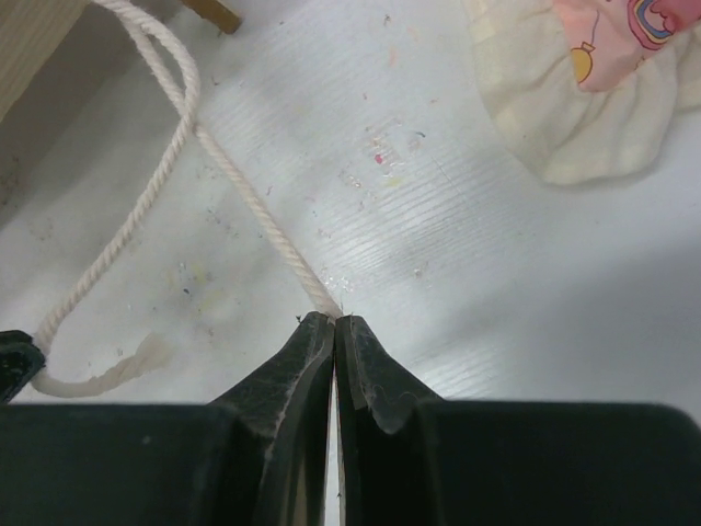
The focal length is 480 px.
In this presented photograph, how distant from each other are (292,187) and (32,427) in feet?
0.829

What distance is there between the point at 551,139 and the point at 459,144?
0.185ft

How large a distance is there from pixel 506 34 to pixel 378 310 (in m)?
0.148

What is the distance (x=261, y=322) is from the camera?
0.289 m

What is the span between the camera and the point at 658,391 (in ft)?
0.734

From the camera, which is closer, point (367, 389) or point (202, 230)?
point (367, 389)

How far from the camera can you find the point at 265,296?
287mm

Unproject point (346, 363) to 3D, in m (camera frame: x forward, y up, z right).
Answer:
(0.099, -0.021, -0.001)

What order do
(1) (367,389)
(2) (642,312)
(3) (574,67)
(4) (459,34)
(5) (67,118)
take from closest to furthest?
(1) (367,389), (3) (574,67), (2) (642,312), (4) (459,34), (5) (67,118)

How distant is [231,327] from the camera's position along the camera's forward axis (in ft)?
0.970

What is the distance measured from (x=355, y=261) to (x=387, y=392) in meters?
0.187

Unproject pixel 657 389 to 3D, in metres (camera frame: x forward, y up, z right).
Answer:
(0.224, -0.060, 0.145)

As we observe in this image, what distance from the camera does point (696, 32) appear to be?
18.3cm

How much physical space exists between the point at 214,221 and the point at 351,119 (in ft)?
0.347

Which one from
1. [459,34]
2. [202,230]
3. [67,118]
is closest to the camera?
[459,34]

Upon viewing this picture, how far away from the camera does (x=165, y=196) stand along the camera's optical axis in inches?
12.07

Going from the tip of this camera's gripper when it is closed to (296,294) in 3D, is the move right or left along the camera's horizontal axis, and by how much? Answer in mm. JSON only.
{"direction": "left", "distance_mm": 26}

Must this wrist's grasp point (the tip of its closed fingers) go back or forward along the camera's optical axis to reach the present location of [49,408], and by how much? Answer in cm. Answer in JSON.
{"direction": "back", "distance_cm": 11.6}

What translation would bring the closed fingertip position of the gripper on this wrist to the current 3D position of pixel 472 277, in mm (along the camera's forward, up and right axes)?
(99, 10, 69)

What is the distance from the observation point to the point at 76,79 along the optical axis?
326mm

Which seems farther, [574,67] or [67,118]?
[67,118]

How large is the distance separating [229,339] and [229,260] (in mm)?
49

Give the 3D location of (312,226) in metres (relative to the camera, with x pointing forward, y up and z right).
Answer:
(0.275, 0.021, -0.022)

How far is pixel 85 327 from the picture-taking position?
1.093ft

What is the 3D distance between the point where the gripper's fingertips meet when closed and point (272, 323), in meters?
0.145

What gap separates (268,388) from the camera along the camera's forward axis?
0.084 metres

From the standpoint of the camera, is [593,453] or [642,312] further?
[642,312]
